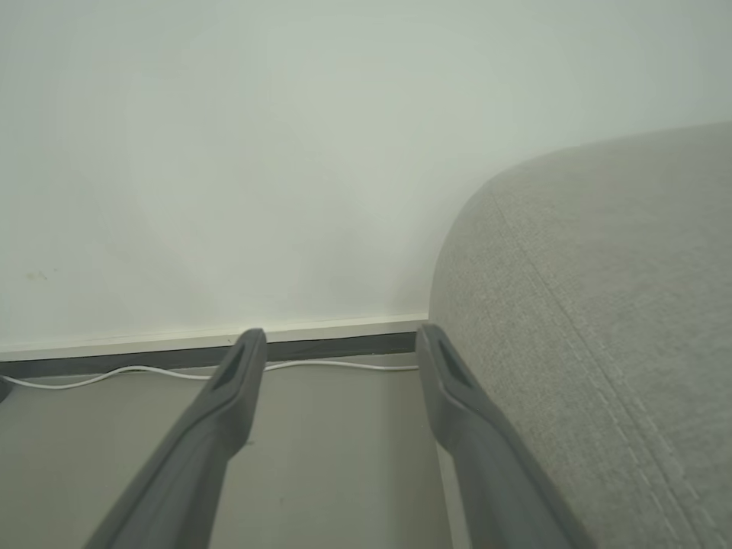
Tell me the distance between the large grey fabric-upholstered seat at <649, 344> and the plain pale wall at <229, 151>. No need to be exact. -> 0.43 m
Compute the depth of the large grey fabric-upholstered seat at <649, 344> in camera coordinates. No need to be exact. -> 0.13 m
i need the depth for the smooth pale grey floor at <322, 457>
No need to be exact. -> 0.48 m
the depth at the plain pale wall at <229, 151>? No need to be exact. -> 0.44 m
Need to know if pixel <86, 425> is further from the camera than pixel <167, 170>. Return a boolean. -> true
